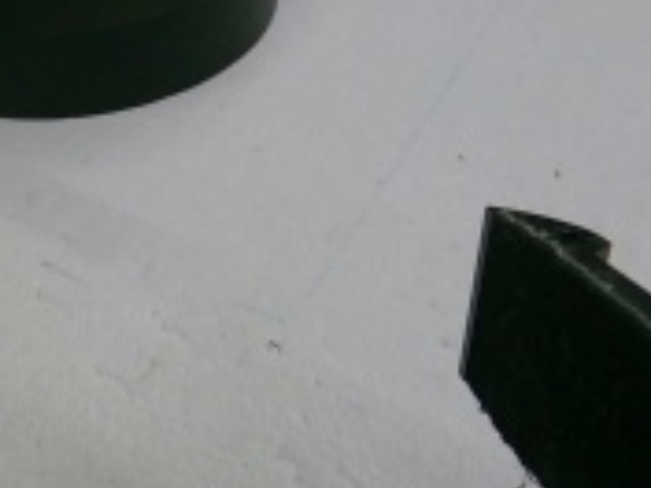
Where along the depth axis is the surface at column 527, row 482, counting from the camera?
(A) 255 millimeters
(B) 169 millimeters
B
Is it the case that the surface at column 301, row 164 lies farther from the camera than the surface at column 401, row 334?
(A) Yes
(B) No
A
What depth does the camera see the surface at column 316, row 27 at?
(A) 151 millimeters
(B) 292 millimeters
B
Can you see whether the surface at column 556, row 231 or the surface at column 42, row 38 is farther from the camera?
(A) the surface at column 42, row 38
(B) the surface at column 556, row 231
A
How much distance lies between the surface at column 401, row 334 and the surface at column 316, row 27, point to point?
(A) 273 millimeters
(B) 139 millimeters
(C) 1043 millimeters
(D) 533 millimeters
B
So how far away from us is the surface at column 482, row 179 in this picture?
(A) 164 millimeters
(B) 113 millimeters
(C) 238 millimeters
C
I'd like to know the distance between the surface at column 482, row 179 and the surface at column 556, row 231.
(A) 132 millimeters
(B) 281 millimeters
(C) 192 millimeters
A
distance from the surface at column 301, row 164 to the surface at column 42, row 38?
(A) 83 millimeters
(B) 126 millimeters
(C) 192 millimeters
A
